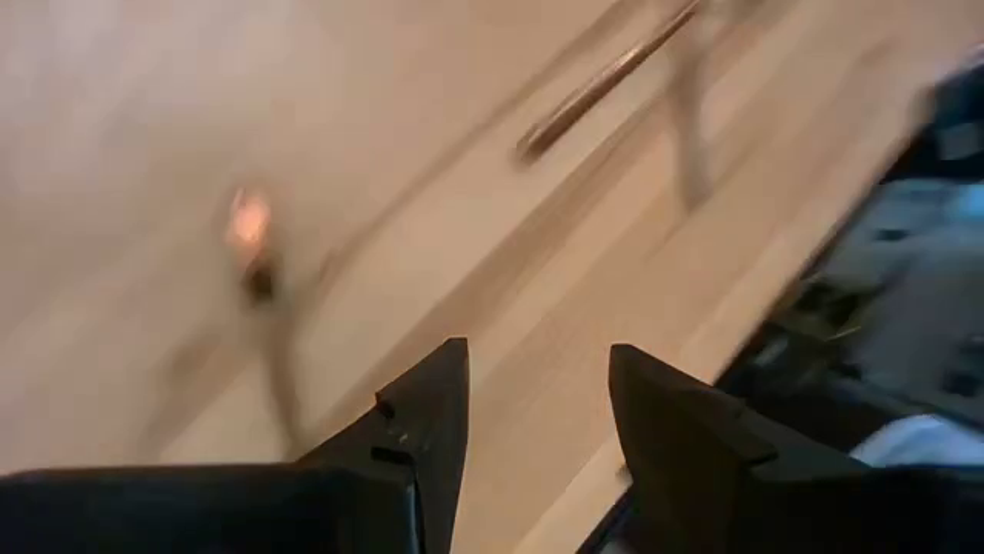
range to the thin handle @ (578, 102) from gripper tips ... 16.1 cm.
